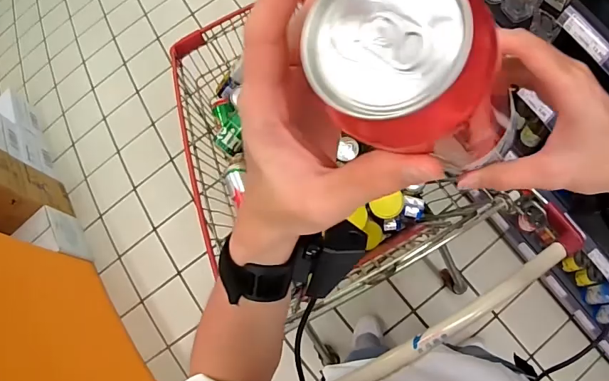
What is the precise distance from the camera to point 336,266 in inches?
12.07

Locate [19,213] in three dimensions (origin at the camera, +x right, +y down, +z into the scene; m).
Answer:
(-1.065, 0.119, 1.382)

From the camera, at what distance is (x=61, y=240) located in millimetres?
1492

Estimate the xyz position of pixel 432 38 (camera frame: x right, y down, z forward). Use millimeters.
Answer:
(40, -48, 129)

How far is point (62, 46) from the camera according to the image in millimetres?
2000

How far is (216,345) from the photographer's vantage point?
1.107 ft

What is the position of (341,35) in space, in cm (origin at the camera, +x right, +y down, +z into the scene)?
(1.2, -5.2, 14.1)

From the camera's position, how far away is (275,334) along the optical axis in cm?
36.8

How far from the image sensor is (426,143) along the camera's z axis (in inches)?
6.42

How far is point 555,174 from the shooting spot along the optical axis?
237mm

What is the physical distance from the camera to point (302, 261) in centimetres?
31.0

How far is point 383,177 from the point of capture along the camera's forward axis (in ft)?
0.58
